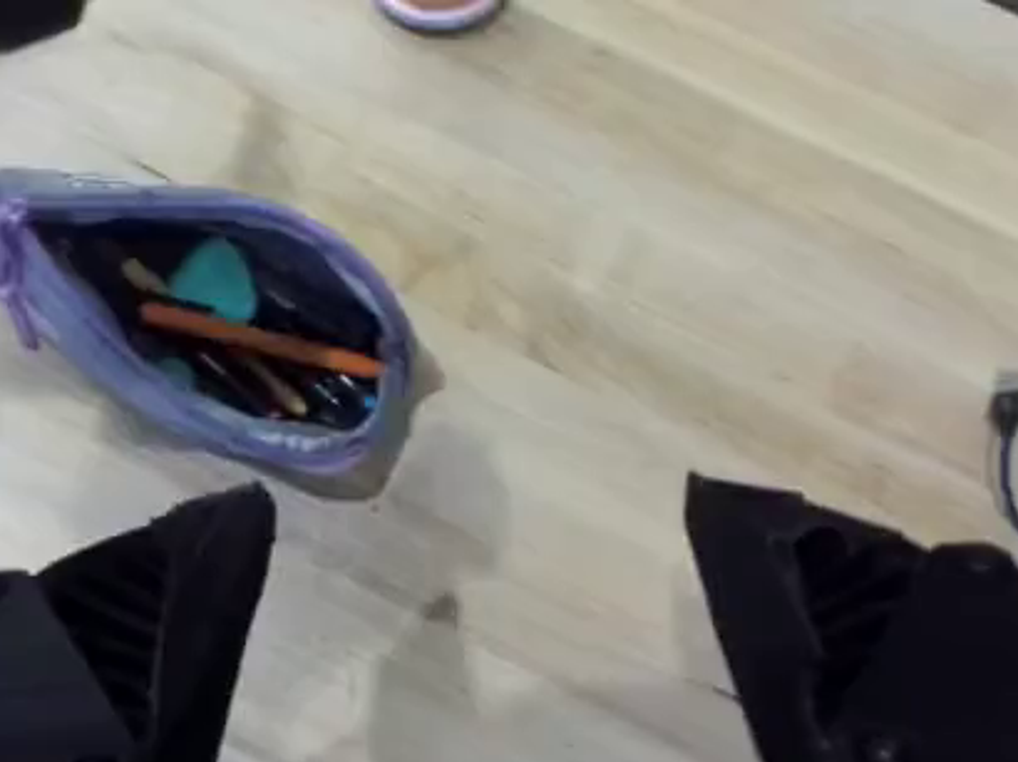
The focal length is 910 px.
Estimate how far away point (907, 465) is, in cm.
45.0
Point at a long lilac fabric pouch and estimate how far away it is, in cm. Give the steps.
Location: (21, 197)
Opposite edges: (149, 423), (218, 190)
Apparent span = √((218 − 149)² + (423 − 190)²) = 243 px
Real span ≈ 10.1 cm
Depth = focal length × real span / apparent span = 910 × 10.1 / 243 = 37.8 cm
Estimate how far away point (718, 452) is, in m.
0.45
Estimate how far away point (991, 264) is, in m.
0.48
